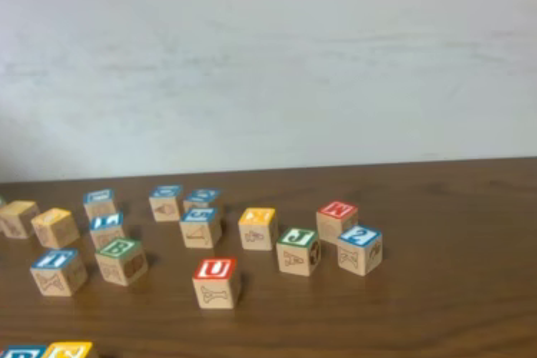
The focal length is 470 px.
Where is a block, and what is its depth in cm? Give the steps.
Position in the image: (216, 278)
Opposite edges: (216, 259), (216, 308)
Apparent size = 308 - 259 = 49 px
True size: about 4.0 cm
Distance from the camera = focal length * true size / apparent size = 470 * 4.0 / 49 = 38.4 cm
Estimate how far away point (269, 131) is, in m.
0.600
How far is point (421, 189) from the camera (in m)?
0.545
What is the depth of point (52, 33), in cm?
54.5
